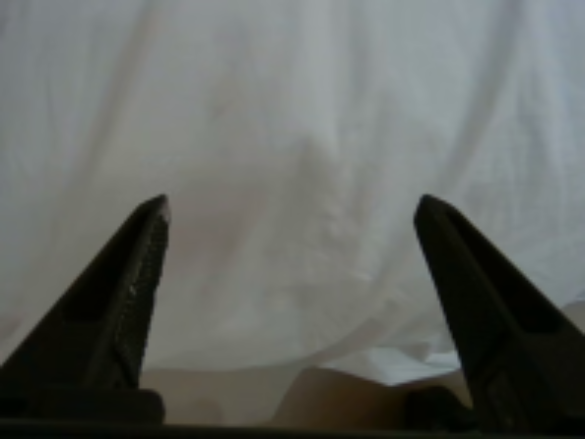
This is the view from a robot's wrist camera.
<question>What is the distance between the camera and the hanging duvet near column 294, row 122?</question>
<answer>approximately 7.0 inches</answer>
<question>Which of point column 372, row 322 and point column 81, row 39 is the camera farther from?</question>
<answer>point column 372, row 322</answer>
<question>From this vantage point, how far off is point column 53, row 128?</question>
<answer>approximately 6.3 inches</answer>
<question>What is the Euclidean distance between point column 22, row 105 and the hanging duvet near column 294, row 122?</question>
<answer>approximately 4.6 inches</answer>
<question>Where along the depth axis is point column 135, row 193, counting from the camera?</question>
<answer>approximately 6.7 inches</answer>
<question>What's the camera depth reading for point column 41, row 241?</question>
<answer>approximately 6.6 inches</answer>
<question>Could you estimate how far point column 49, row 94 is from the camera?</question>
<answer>approximately 6.2 inches</answer>
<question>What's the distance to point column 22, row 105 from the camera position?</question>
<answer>approximately 6.3 inches</answer>
